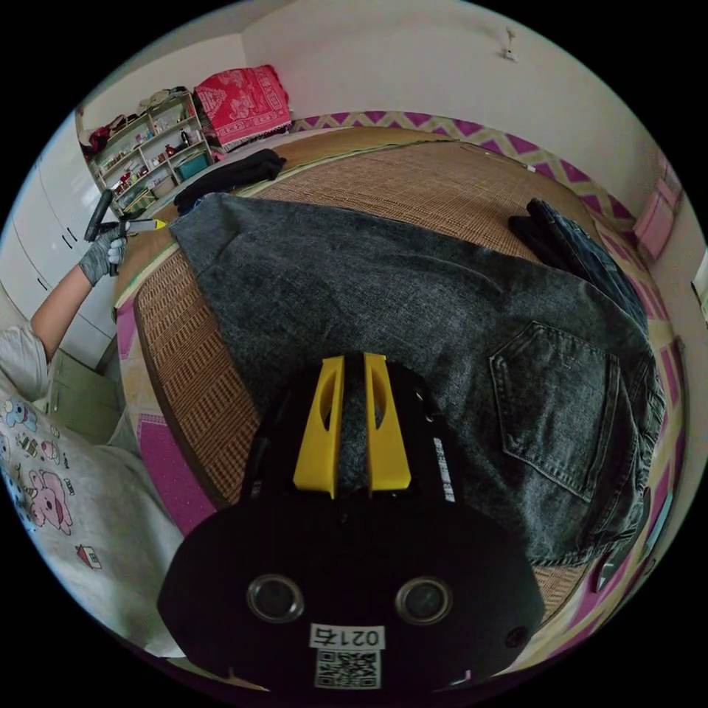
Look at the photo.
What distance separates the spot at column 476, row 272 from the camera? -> ~273 millimetres
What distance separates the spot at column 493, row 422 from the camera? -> ~199 millimetres
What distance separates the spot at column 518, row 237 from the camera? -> ~338 millimetres
